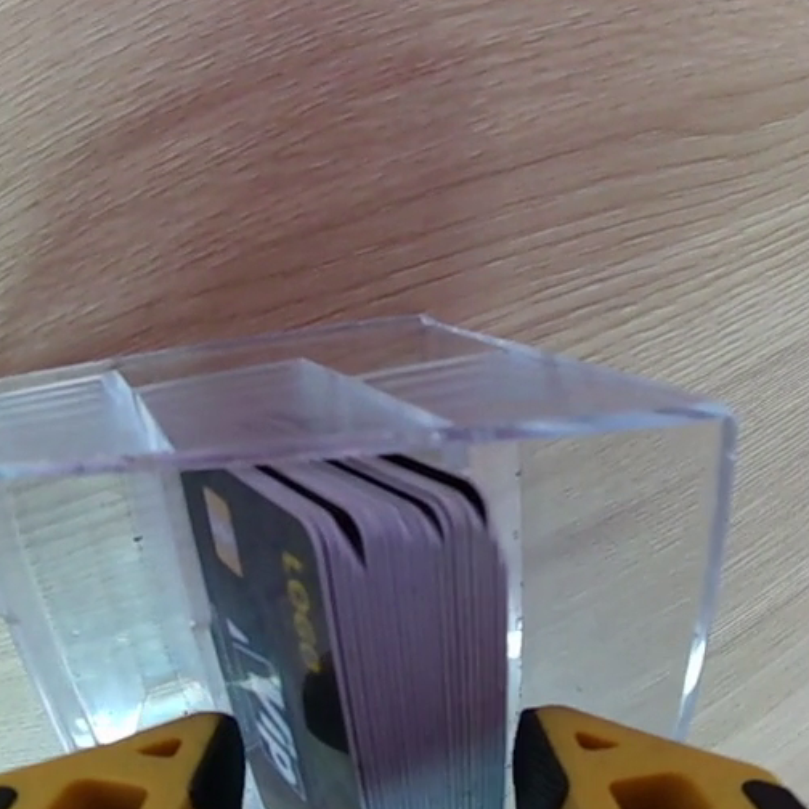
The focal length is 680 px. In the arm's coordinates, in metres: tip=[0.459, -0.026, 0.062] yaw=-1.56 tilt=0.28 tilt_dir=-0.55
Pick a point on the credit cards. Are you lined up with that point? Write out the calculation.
Credit cards: pixel (381, 625)
Going straight down, the gripper lands at: (386, 742)
Gap right in the picture ≈ -0.003 m
Gap up in the picture ≈ 0.026 m
Picture right, in the arm's axes = (cos(yaw), sin(yaw)) = (cos(-1.56), sin(-1.56)) = (0.011, -1.000)
Picture up, in the arm's axes = (-sin(yaw), cos(yaw)) = (1.000, 0.011)
Move = gap right × picture right + gap up × picture up = -0.003 × (0.011, -1.000) + 0.026 × (1.000, 0.011) = (0.026, 0.003) m
Goal = tip + move = (0.459, -0.026) + (0.026, 0.003) = (0.485, -0.023) m
Distance to move = √(0.026² + 0.003²) = 0.026 m
Lined up (within 0.02 m)? 0.026 ≥ 0.02, so no
